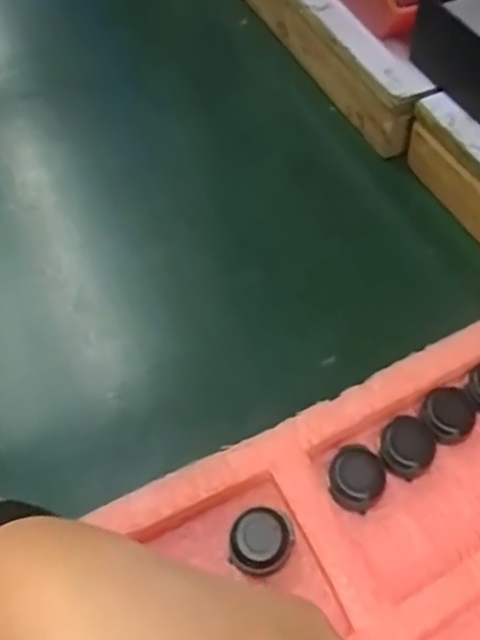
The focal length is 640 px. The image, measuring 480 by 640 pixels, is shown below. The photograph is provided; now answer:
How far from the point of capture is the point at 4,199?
0.49 metres

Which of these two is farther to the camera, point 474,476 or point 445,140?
point 445,140

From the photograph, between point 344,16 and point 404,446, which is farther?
point 344,16

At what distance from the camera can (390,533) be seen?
1.074 feet

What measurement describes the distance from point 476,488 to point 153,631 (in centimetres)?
20.0

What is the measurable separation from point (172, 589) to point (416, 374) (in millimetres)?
190

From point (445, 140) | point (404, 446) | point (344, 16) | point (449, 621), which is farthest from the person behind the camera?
point (344, 16)

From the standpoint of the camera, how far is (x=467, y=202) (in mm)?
425

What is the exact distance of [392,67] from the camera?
17.58 inches

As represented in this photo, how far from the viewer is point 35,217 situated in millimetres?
487

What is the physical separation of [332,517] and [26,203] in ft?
1.06

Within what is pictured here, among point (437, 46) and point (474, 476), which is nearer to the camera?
point (474, 476)

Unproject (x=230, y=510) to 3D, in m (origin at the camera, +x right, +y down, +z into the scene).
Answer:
(-0.004, 0.095, 0.340)

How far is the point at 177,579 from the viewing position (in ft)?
0.73

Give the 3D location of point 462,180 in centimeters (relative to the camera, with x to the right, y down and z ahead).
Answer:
(15.4, -9.7, 42.4)

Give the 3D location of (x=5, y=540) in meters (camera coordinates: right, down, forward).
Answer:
(-0.082, 0.077, 0.246)

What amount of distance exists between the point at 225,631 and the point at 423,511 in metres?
0.15

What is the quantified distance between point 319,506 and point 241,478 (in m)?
0.04

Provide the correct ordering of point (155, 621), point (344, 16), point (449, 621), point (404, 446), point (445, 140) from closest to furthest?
point (155, 621) < point (449, 621) < point (404, 446) < point (445, 140) < point (344, 16)

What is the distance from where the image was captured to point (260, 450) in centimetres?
33.7

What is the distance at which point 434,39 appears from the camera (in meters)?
0.42

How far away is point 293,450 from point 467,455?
95mm

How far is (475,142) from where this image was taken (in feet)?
1.31
